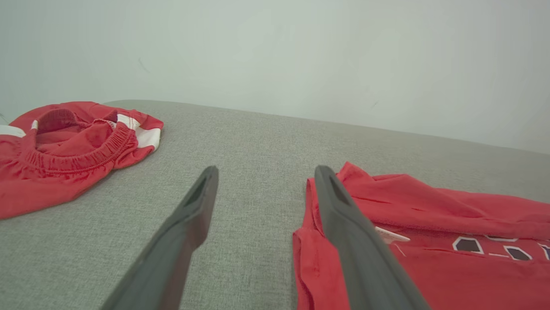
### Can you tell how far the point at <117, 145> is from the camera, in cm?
Roughly 24.8 cm from the viewpoint.

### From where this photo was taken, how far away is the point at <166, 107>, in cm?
The point at <166, 107> sits about 41.6 cm away.

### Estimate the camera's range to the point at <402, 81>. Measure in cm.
Roughly 58.8 cm from the viewpoint.

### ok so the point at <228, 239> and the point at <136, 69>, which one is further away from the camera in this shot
It would be the point at <136, 69>.

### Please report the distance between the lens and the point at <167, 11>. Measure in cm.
It's 51.6 cm away.

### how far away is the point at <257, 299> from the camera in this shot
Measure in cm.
Maybe 16.3 cm.

